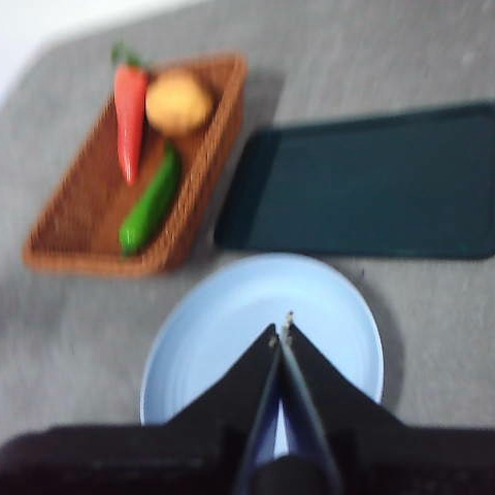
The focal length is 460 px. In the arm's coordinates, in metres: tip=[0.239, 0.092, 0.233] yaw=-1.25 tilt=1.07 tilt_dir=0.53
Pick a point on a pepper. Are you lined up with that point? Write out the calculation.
Pepper: pixel (141, 224)
Where the gripper would land if lowered vertically: (401, 485)
Gap right in the image ≈ -0.215 m
Gap up in the image ≈ 0.244 m
Image right, in the arm's axes = (cos(yaw), sin(yaw)) = (cos(-1.25), sin(-1.25)) = (0.315, -0.949)
Image up, in the arm's axes = (-sin(yaw), cos(yaw)) = (0.949, 0.315)
Move = gap right × image right + gap up × image up = -0.215 × (0.315, -0.949) + 0.244 × (0.949, 0.315) = (0.164, 0.281) m
Goal = tip + move = (0.239, 0.092) + (0.164, 0.281) = (0.403, 0.373) m
Length of the move = √(0.164² + 0.281²) = 0.325 m
Lined up (within 0.02 m)? 0.325 ≥ 0.02, so no
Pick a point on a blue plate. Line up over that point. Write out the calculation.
Blue plate: pixel (222, 317)
Where the gripper would land if lowered vertically: (401, 485)
Gap right in the image ≈ -0.136 m
Gap up in the image ≈ 0.144 m
Image right, in the arm's axes = (cos(yaw), sin(yaw)) = (cos(-1.25), sin(-1.25)) = (0.315, -0.949)
Image up, in the arm's axes = (-sin(yaw), cos(yaw)) = (0.949, 0.315)
Move = gap right × image right + gap up × image up = -0.136 × (0.315, -0.949) + 0.144 × (0.949, 0.315) = (0.094, 0.174) m
Goal = tip + move = (0.239, 0.092) + (0.094, 0.174) = (0.333, 0.266) m
Length of the move = √(0.094² + 0.174²) = 0.198 m
Lined up to begin with (within 0.02 m)? 0.198 ≥ 0.02, so no
